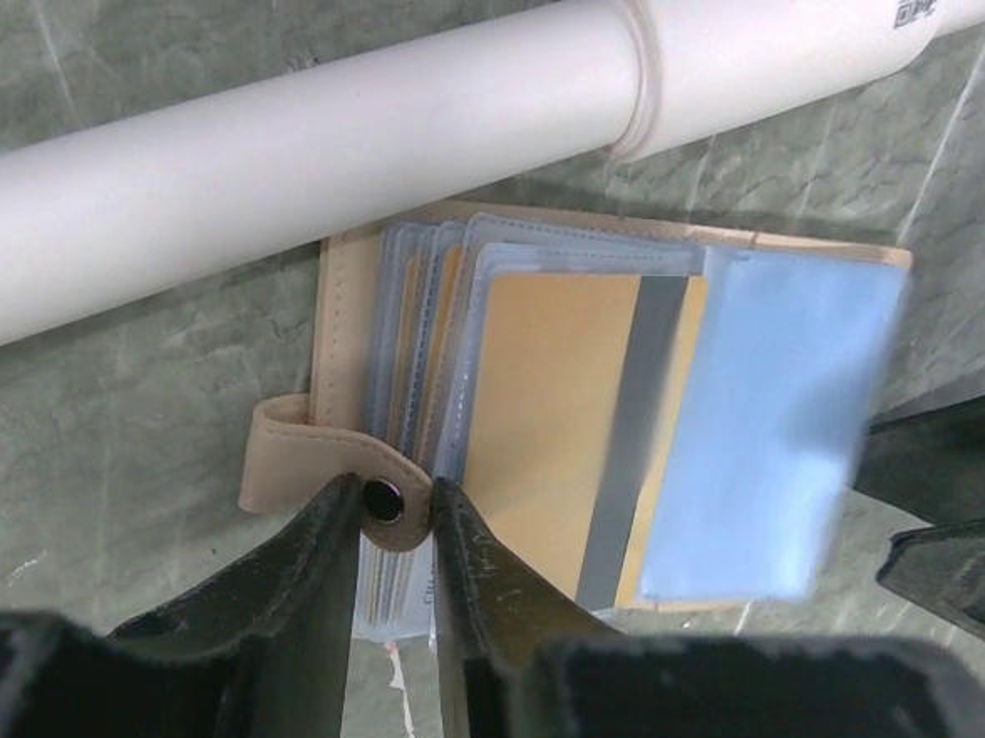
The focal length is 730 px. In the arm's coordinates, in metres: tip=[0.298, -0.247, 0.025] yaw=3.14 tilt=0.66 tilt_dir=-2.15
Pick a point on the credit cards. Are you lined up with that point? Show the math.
Credit cards: pixel (396, 589)
Where the gripper would land, going straight down: (395, 490)
Offset right in the picture ~ 0.000 m
Offset up in the picture ~ -0.025 m
Picture right, in the arm's axes = (cos(yaw), sin(yaw)) = (cos(3.14), sin(3.14)) = (-1.000, 0.002)
Picture up, in the arm's axes = (-sin(yaw), cos(yaw)) = (-0.002, -1.000)
Move = offset right * picture right + offset up * picture up = 0.000 * (-1.000, 0.002) + (-0.025) * (-0.002, -1.000) = (0.000, 0.025) m
Goal = tip + move = (0.298, -0.247) + (0.000, 0.025) = (0.298, -0.222) m
Length of the move = sqrt(0.000**2 + 0.025**2) = 0.025 m
Lined up (within 0.02 m)? 0.025 >= 0.02, so no
